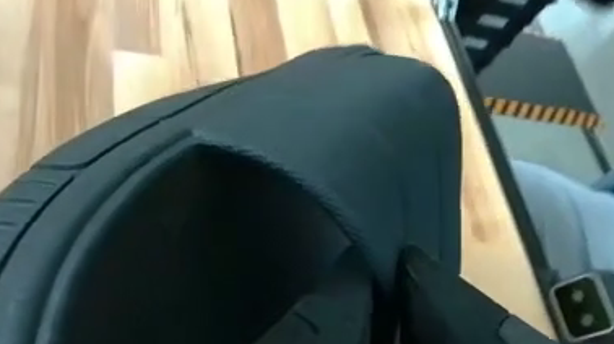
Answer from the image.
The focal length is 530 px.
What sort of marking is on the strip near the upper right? Orange and black diagonal stripes
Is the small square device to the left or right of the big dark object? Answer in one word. Right
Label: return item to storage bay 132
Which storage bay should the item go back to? Bay 132
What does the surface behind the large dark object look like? It is a light brown surface with a wood-grain look.
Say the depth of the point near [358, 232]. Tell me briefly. Roughly 92 millimeters.
